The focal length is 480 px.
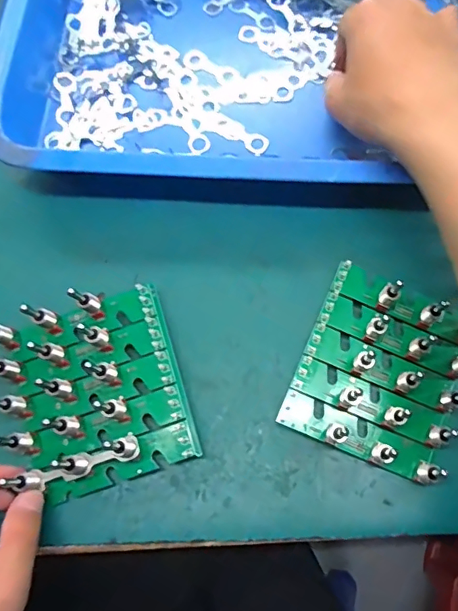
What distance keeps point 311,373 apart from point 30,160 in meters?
0.24

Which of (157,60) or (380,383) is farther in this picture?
(157,60)

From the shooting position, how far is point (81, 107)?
424mm

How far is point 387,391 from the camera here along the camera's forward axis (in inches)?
12.29

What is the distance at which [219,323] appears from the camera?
358 mm

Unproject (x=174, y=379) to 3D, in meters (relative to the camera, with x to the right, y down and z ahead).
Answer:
(-0.035, 0.052, 0.326)

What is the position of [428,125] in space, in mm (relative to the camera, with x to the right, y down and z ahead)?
(116, -103, 271)

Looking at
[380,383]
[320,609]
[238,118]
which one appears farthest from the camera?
[320,609]

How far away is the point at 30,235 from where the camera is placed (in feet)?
1.35

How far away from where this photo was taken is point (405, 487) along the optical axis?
295 millimetres

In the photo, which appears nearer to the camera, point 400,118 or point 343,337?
point 400,118

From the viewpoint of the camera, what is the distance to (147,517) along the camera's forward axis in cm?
31.0

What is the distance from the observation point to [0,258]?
1.350 feet

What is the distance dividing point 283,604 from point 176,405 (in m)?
0.33

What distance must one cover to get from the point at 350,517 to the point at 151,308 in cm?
19.7

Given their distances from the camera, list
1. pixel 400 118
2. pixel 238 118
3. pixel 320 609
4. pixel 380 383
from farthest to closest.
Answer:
1. pixel 320 609
2. pixel 238 118
3. pixel 380 383
4. pixel 400 118

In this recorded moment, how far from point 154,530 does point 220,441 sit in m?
0.07

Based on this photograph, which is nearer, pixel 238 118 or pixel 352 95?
pixel 352 95

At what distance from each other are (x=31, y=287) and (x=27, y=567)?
0.21 m

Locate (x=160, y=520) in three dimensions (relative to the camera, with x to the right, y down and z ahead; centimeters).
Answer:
(-4.3, 14.2, 30.8)

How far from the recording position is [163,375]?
0.32 m

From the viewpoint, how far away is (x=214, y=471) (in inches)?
12.43

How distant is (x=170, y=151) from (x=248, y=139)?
2.46 inches
